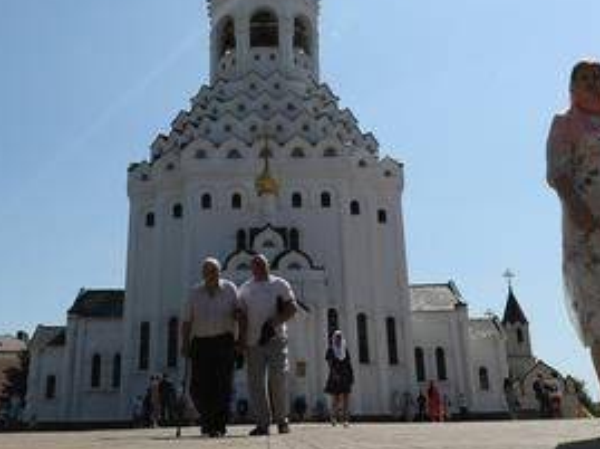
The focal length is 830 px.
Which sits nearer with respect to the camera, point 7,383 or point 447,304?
point 447,304

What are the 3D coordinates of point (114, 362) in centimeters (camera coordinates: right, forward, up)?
(-1089, 5015, -795)

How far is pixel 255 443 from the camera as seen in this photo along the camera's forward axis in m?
9.21

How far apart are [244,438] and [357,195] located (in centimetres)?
3987

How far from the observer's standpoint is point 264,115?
50.4m

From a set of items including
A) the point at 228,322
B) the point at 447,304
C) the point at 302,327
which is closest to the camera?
the point at 228,322

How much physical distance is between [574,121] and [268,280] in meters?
5.40

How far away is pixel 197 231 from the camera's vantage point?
1884 inches

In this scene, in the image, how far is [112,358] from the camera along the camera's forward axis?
5028cm

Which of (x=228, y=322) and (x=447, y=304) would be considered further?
(x=447, y=304)

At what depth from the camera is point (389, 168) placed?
50927mm

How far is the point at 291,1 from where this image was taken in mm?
53852

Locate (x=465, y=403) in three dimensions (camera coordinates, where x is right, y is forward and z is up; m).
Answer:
(9.45, 49.99, -10.04)

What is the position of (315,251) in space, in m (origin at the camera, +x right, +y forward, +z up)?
(0.87, 48.25, -1.40)

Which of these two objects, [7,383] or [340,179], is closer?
[340,179]

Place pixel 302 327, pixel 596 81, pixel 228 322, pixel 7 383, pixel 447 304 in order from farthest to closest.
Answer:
pixel 7 383 → pixel 447 304 → pixel 302 327 → pixel 228 322 → pixel 596 81

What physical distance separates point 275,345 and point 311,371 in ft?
104

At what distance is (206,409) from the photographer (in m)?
11.3

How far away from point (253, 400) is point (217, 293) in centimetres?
149

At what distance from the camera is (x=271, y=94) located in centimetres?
5166

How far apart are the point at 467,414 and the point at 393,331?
5790 millimetres

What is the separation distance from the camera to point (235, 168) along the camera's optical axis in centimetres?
4891

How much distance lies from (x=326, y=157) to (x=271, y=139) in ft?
11.4
